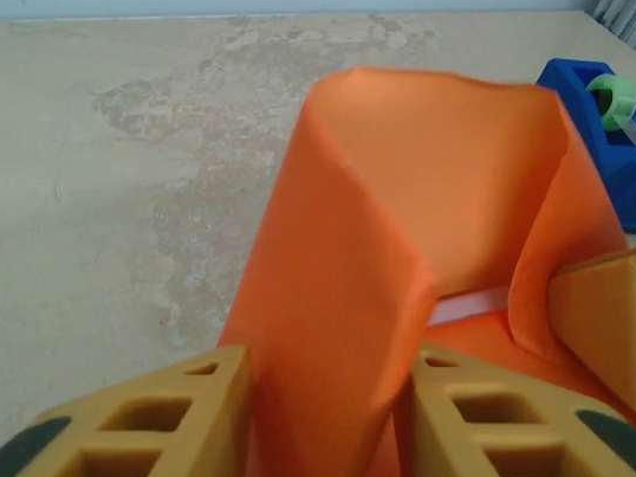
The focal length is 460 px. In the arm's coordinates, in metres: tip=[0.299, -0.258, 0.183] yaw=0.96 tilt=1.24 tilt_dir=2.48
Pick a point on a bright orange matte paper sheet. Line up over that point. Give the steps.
Bright orange matte paper sheet: pixel (428, 187)
Where the gripper would land: (318, 361)
Error right in the picture ≈ 0.023 m
Error up in the picture ≈ 0.038 m
Picture right, in the arm's axes = (cos(yaw), sin(yaw)) = (cos(0.96), sin(0.96)) = (0.574, 0.819)
Picture up, in the arm's axes = (-sin(yaw), cos(yaw)) = (-0.819, 0.574)
Move = error right · picture right + error up · picture up = 0.023 · (0.574, 0.819) + 0.038 · (-0.819, 0.574) = (-0.018, 0.041) m
Target = tip + move = (0.299, -0.258) + (-0.018, 0.041) = (0.281, -0.217) m
Distance to move = √((-0.018)² + 0.041²) = 0.045 m
Lined up before moving (within 0.02 m)? 0.045 ≥ 0.02, so no
